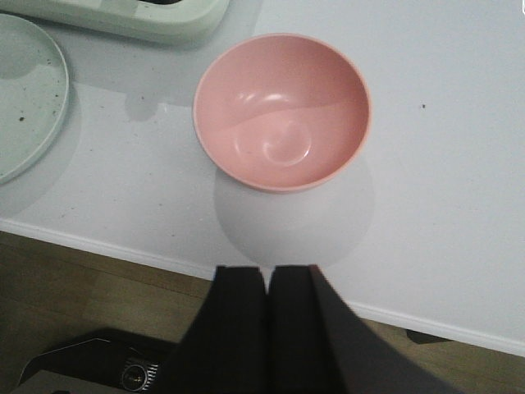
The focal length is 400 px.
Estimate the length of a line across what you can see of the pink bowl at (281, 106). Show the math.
True size ≈ 13.1 cm
Edges: (223, 53), (339, 169)
Size in pixels = √((339 - 223)² + (169 - 53)²) = 164 px
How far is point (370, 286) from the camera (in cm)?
31.8
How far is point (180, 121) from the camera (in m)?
0.37
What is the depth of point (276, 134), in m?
0.35
